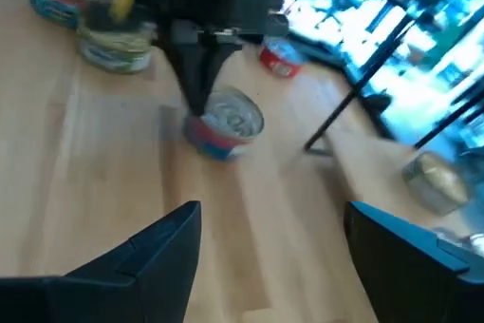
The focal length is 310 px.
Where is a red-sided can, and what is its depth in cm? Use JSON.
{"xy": [281, 58], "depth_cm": 51.6}
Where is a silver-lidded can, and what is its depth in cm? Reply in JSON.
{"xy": [438, 188], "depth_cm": 38.1}
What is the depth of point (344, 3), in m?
3.512
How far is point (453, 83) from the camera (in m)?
3.770
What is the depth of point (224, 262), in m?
0.271
